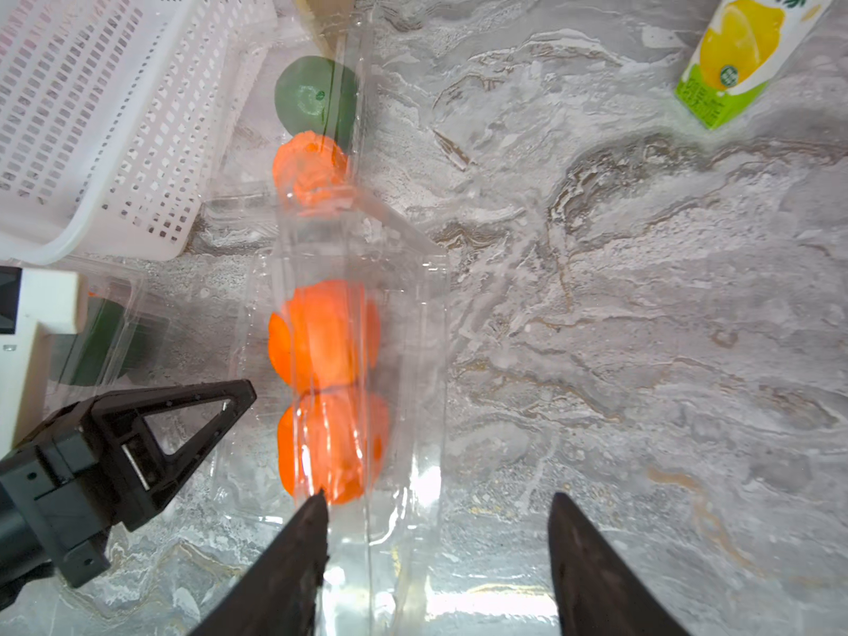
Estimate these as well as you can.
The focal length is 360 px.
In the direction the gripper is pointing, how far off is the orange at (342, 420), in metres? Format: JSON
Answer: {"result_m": 0.106}
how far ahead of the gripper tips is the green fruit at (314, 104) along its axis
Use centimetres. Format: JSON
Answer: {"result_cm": 26.3}
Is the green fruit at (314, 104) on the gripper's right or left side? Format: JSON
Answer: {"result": "left"}
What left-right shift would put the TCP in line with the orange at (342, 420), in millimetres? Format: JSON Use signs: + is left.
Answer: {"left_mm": 57}
